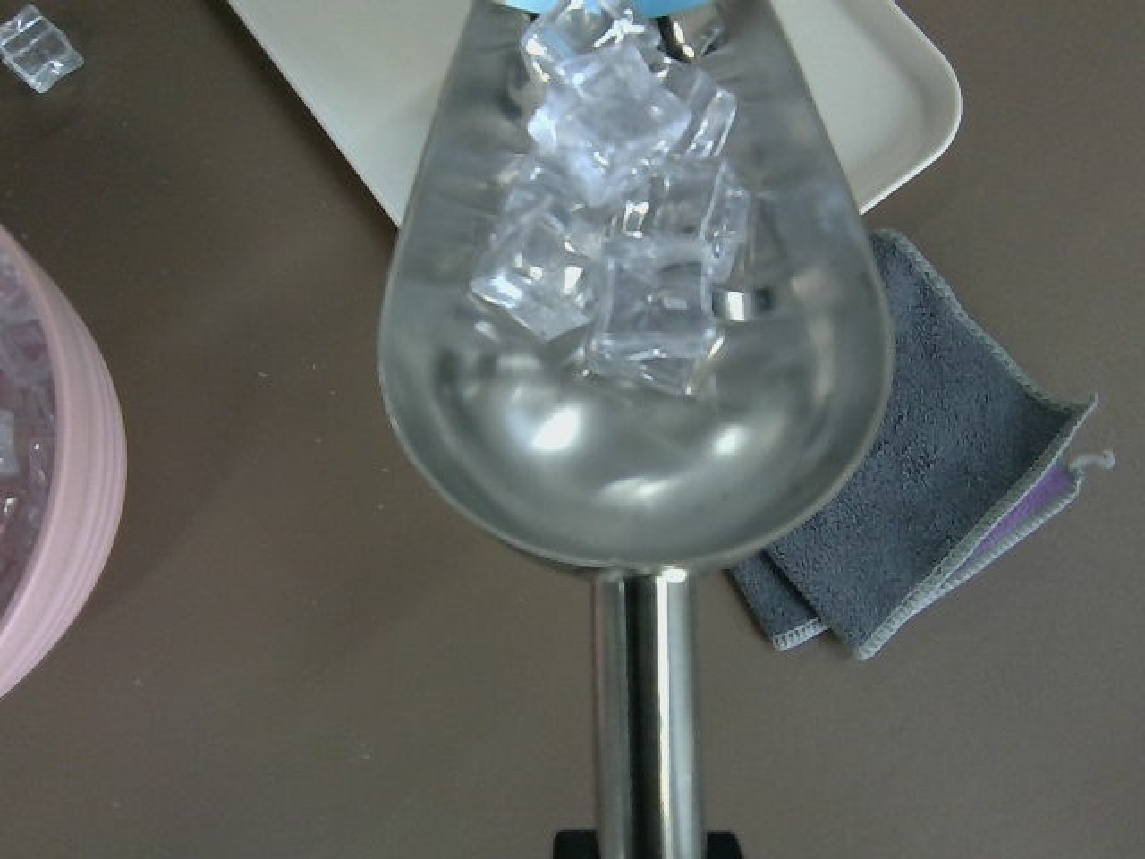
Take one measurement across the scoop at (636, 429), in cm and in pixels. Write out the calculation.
Actual size ≈ 8.9 cm
Endpoints: (396, 429), (873, 429)
Size in the image = 873 - 396 = 477 px
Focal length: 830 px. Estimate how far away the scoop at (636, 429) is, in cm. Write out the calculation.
Depth = focal length × actual size / size in the image = 830 × 8.9 / 477 = 15.5 cm
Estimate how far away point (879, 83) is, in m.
0.346
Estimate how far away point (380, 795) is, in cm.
29.8
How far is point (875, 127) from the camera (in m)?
0.342
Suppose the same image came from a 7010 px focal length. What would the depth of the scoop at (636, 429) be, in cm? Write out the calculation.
Depth = focal length × actual size / size in the image = 7010 × 8.9 / 477 = 130.8 cm
